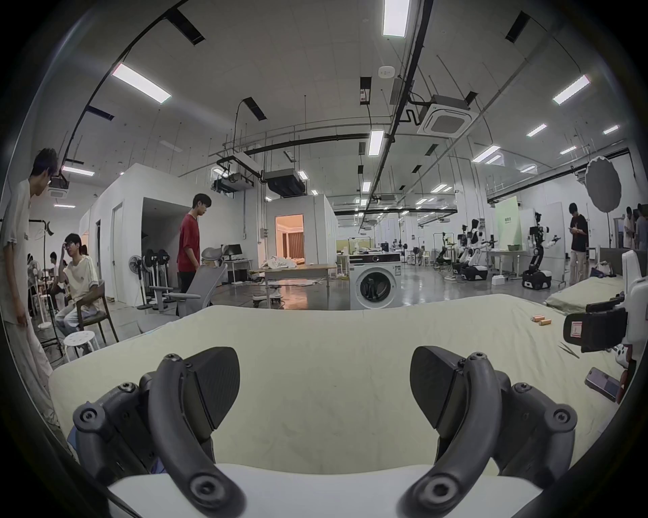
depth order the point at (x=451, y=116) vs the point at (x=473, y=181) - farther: the point at (x=473, y=181)
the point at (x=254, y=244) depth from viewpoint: 6.62 m
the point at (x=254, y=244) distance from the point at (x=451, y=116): 6.79 m
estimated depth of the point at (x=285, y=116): 4.93 m
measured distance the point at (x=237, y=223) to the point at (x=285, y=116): 4.17 m
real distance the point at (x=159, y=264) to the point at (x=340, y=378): 4.59 m
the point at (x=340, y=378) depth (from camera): 0.44 m
